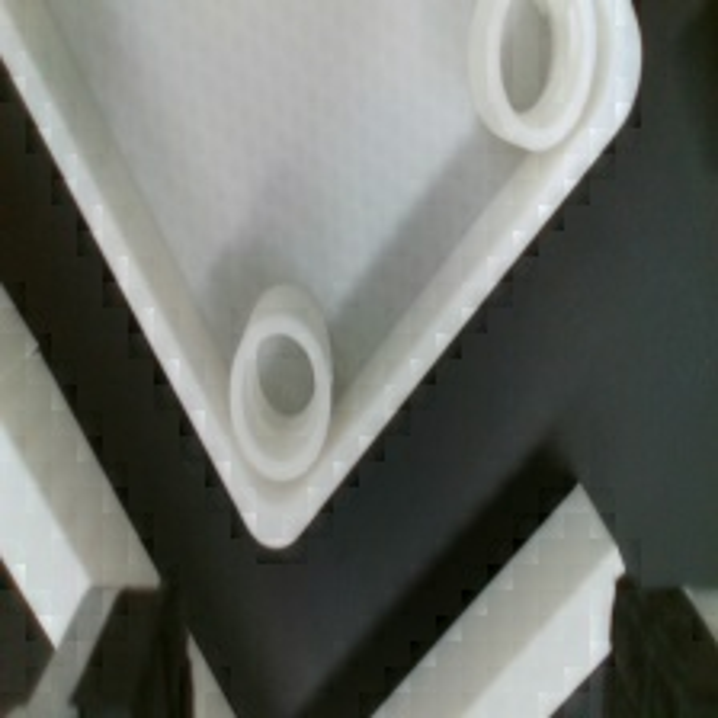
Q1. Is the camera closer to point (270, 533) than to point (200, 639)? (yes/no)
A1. yes

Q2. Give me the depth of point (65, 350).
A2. roughly 18.7 centimeters

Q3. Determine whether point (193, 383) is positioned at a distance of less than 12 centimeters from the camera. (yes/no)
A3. no

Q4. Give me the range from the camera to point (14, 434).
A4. roughly 16.4 centimeters

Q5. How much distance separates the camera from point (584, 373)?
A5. roughly 20.0 centimeters

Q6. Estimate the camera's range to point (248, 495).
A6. roughly 17.2 centimeters

